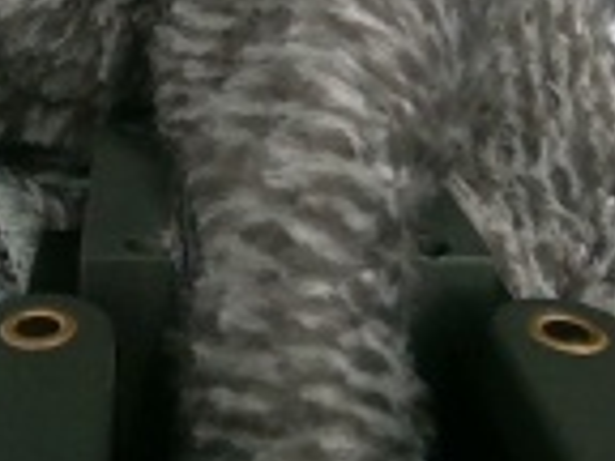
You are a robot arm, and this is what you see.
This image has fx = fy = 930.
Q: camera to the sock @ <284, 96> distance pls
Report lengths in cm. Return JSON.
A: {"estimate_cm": 7.5}
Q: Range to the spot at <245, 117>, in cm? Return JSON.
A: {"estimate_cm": 7.5}
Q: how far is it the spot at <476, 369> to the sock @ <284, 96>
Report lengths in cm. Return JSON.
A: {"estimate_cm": 2.5}
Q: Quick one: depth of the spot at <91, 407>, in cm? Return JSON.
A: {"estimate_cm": 6.3}
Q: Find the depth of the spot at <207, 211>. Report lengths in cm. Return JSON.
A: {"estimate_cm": 7.6}
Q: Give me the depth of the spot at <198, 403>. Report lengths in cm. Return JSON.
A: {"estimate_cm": 7.3}
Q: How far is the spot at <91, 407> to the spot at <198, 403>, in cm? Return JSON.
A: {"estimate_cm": 1.1}
